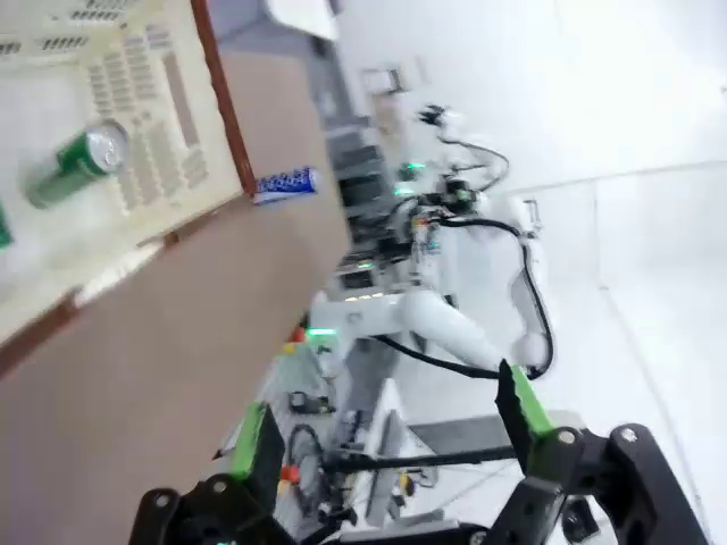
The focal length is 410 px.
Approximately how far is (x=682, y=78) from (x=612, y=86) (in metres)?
0.866

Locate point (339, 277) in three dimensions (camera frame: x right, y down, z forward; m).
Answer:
(-0.209, -0.012, 3.298)

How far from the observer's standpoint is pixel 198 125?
36.8 centimetres

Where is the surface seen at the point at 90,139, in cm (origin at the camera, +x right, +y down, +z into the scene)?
(-22.7, -11.6, 27.4)

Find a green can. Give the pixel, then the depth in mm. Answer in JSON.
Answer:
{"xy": [73, 167], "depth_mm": 282}

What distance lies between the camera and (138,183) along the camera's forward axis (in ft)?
1.356

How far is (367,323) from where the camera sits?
1.131 metres

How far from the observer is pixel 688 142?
3328 mm

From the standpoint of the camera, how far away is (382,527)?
3.887 feet

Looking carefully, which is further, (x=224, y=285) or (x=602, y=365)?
(x=602, y=365)

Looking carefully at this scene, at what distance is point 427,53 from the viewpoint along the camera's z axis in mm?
3878

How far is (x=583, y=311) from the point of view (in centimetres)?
408.2

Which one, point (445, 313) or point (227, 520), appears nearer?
point (227, 520)

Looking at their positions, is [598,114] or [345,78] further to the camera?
[345,78]

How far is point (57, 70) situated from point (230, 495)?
1.651ft

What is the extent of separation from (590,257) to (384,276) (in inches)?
109.29

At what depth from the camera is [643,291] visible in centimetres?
387.8

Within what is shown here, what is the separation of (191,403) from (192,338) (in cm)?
9.3
